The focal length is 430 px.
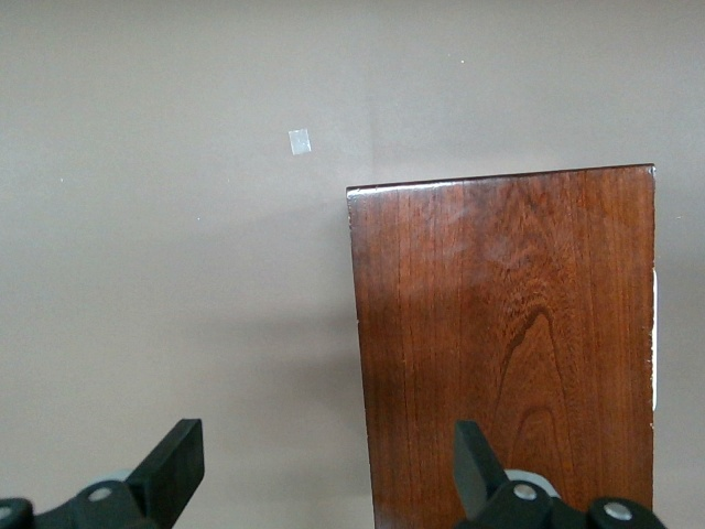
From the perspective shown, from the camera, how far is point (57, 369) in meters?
0.579

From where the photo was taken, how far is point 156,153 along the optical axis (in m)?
0.542

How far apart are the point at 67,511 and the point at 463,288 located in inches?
12.02

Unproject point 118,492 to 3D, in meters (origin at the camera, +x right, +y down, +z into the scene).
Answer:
(-0.059, 0.056, 0.106)

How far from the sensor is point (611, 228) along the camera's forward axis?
35.4 cm

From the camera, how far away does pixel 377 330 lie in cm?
36.2

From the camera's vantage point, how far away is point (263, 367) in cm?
58.0

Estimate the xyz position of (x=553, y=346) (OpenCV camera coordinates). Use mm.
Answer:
(171, 67, 367)

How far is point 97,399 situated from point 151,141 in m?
0.358

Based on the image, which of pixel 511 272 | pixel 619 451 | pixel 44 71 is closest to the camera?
pixel 511 272

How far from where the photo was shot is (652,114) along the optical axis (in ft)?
1.773

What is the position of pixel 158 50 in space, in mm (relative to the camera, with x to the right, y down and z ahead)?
(-246, -272, 526)

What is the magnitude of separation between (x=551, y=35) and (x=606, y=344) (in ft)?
1.285

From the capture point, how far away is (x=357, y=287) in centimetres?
35.7

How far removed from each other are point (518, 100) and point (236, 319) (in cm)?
46.2

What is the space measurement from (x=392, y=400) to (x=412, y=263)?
12.1cm

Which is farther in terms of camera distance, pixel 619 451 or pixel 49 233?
pixel 49 233

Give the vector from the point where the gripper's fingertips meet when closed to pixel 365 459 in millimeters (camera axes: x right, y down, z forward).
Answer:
(23, 204, 433)

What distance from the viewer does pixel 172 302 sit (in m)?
0.568

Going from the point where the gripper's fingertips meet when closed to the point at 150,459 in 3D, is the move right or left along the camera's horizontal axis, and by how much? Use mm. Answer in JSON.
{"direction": "left", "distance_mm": 50}

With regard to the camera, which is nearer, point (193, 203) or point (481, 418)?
point (481, 418)

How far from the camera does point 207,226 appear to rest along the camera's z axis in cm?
55.5

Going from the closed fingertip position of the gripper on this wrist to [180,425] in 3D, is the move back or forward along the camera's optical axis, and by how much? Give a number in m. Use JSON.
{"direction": "back", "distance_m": 0.021}

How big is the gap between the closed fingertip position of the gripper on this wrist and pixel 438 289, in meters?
0.215

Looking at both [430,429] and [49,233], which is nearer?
[430,429]

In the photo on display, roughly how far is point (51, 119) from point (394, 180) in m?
0.443

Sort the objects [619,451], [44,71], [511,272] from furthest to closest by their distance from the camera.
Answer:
[44,71]
[619,451]
[511,272]
